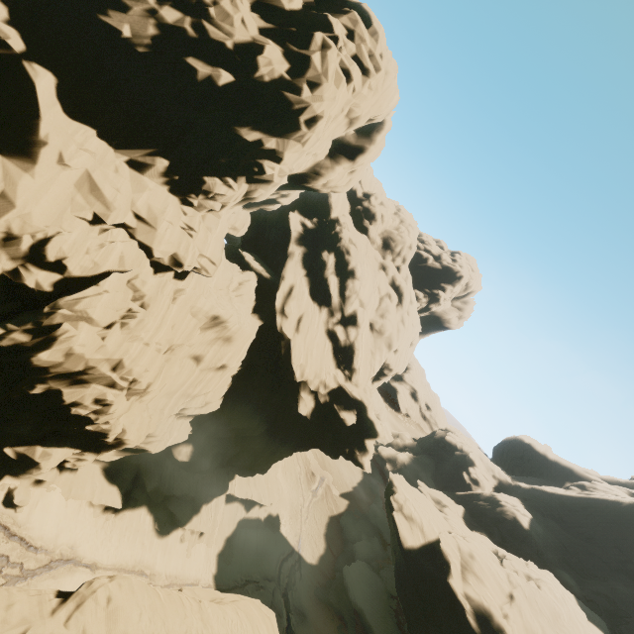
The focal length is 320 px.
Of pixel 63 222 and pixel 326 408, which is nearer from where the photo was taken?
pixel 63 222

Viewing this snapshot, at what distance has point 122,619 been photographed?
1391 cm

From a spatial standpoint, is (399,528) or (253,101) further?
(399,528)

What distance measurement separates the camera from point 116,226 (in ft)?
55.1

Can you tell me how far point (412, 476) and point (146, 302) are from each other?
220ft

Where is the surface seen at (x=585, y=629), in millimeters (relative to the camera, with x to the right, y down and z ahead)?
(31657, 36788, 37312)

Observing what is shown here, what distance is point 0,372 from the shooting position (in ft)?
48.9

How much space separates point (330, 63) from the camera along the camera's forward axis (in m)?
17.9

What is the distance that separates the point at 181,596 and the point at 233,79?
2715cm

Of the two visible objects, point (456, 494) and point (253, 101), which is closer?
point (253, 101)

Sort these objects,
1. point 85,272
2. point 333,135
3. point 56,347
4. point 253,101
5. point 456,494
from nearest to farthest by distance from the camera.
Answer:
point 56,347
point 85,272
point 253,101
point 333,135
point 456,494

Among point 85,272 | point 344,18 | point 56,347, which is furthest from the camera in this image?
point 344,18

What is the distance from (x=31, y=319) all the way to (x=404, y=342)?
1548 inches

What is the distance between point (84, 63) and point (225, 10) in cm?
706

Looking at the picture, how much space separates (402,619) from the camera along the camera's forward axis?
40.7 meters

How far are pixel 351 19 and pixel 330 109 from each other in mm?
5624

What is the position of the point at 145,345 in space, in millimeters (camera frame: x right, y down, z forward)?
(-9454, 1553, 17438)

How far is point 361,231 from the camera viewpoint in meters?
46.7

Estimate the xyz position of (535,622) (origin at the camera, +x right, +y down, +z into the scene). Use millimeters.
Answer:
(21781, 30473, 31609)

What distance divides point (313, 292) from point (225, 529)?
29.4 metres

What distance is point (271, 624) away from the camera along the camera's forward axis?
2003cm

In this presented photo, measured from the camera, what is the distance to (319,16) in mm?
17688

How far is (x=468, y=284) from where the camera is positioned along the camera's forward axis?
67375 millimetres
